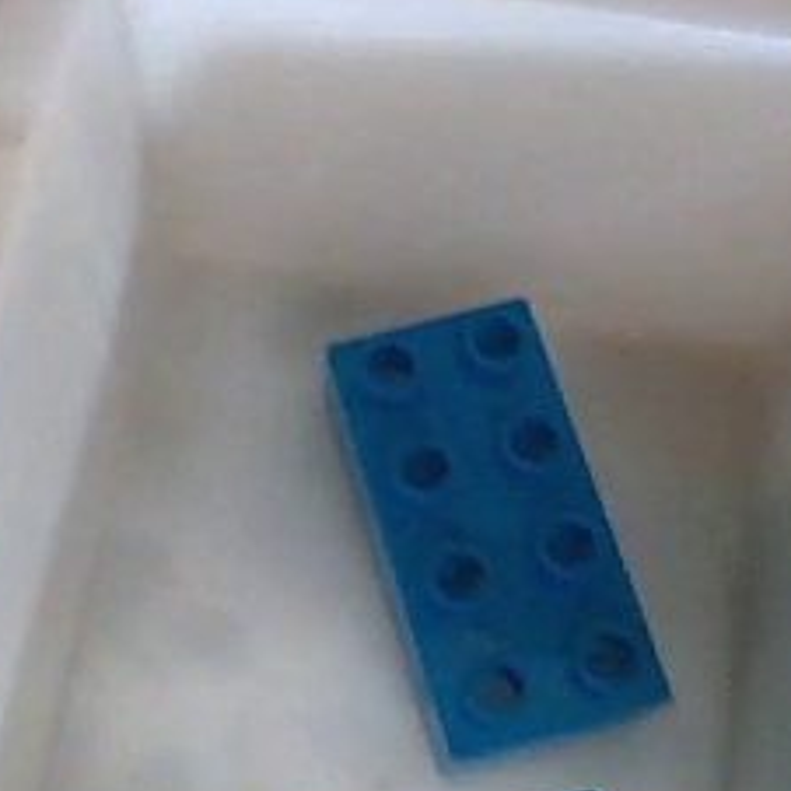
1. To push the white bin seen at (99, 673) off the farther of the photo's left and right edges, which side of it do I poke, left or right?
left
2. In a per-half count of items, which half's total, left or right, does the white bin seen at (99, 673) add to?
left
